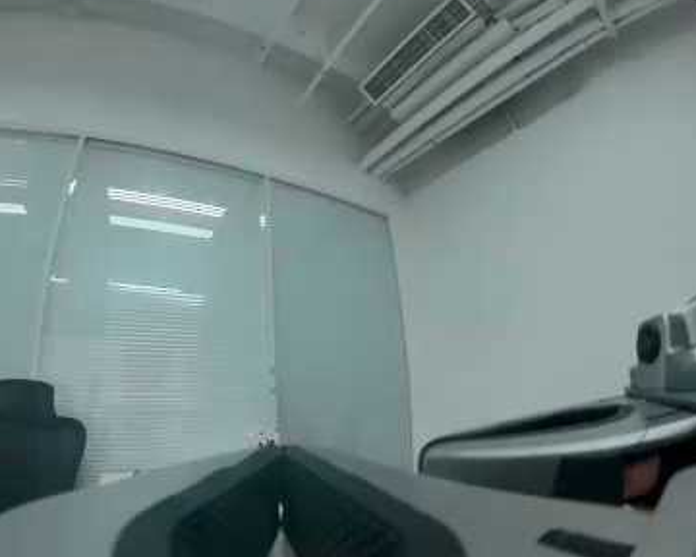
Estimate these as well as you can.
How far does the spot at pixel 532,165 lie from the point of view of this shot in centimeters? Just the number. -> 177
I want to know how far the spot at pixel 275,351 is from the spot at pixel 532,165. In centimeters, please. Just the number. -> 194
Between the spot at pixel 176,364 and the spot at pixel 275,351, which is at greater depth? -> spot at pixel 275,351
